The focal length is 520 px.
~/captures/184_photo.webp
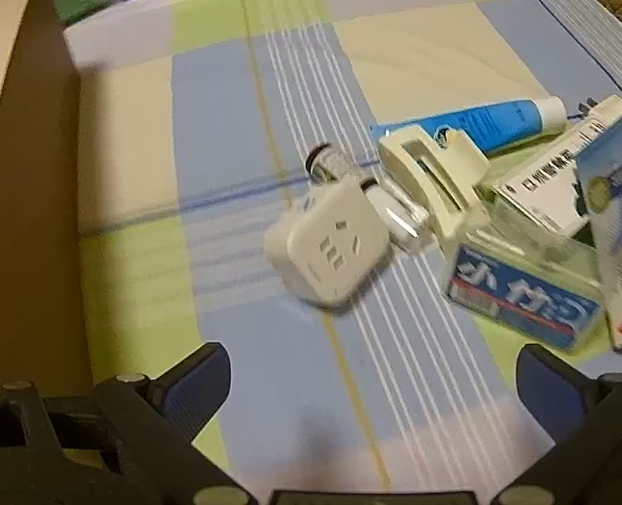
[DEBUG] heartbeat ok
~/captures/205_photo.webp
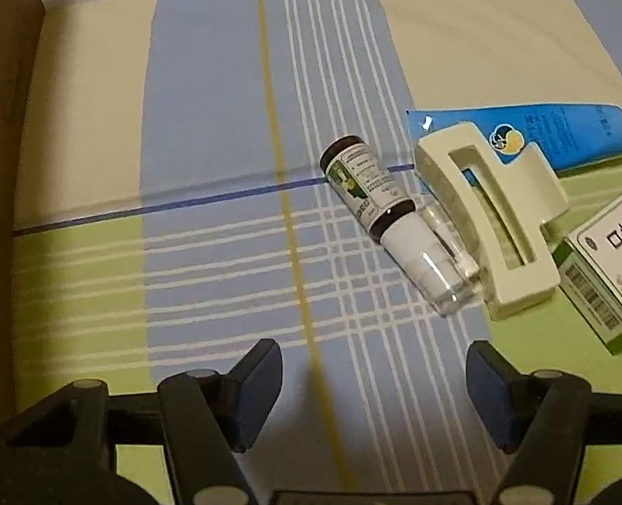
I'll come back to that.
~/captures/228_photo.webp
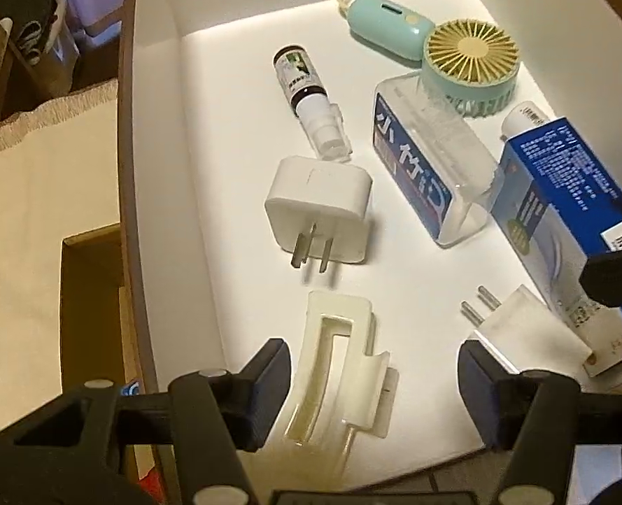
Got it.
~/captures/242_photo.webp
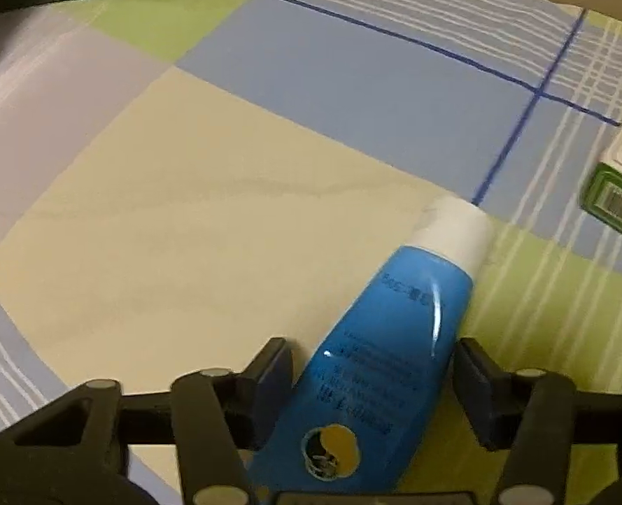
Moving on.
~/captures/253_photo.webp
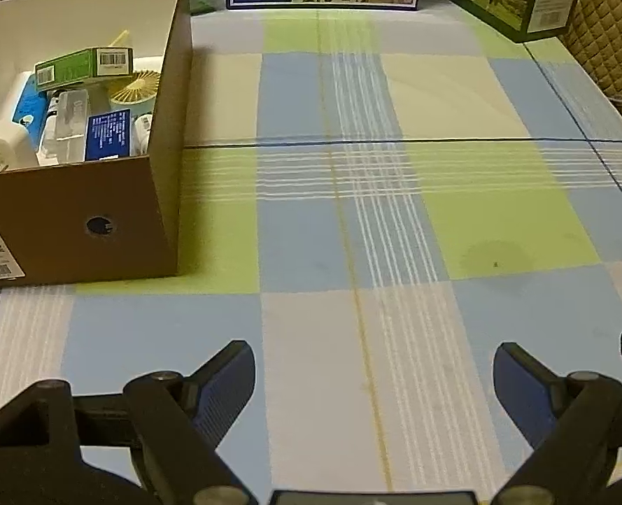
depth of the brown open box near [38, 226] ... 33.0 cm
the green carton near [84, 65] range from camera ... 45.1 cm
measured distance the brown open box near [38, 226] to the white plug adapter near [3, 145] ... 14.2 cm
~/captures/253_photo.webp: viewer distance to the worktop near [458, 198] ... 46.2 cm
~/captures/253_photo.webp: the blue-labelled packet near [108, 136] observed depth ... 39.8 cm
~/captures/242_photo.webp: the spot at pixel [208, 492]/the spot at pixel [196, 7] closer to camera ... The spot at pixel [208, 492]
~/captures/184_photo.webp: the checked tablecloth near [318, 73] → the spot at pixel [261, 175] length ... 11.2 cm
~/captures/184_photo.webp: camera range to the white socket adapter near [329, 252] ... 26.6 cm
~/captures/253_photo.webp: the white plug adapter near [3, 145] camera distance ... 40.9 cm
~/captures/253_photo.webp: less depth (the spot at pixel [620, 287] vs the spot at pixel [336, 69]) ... The spot at pixel [620, 287]
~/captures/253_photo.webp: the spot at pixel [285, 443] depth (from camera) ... 31.4 cm
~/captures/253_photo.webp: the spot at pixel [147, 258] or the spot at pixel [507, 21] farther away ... The spot at pixel [507, 21]
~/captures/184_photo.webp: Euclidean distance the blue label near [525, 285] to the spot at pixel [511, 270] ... 1.1 cm
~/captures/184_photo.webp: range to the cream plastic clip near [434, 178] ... 31.1 cm
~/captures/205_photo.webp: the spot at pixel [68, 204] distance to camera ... 24.7 cm
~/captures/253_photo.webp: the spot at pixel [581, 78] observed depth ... 61.6 cm
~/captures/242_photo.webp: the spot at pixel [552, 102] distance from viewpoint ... 20.9 cm
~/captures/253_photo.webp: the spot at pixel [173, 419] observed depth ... 8.4 cm
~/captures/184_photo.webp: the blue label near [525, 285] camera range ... 23.6 cm
